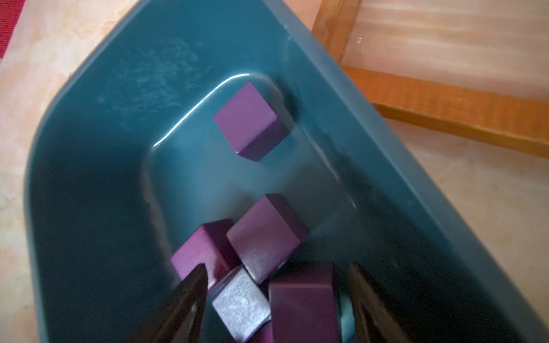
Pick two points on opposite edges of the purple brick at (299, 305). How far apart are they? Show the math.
Actual size: about 3.0 cm
Opposite edges: (270, 308), (337, 302)
Apparent size = sqrt((337 - 270)^2 + (308 - 302)^2) = 67 px
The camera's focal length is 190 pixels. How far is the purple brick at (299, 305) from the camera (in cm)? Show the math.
Depth = focal length * actual size / apparent size = 190 * 3.0 / 67 = 8.5 cm
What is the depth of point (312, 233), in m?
0.117
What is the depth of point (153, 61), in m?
0.117
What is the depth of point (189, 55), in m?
0.124
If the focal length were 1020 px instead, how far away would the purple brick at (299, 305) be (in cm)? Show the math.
Depth = focal length * actual size / apparent size = 1020 * 3.0 / 67 = 45.7 cm
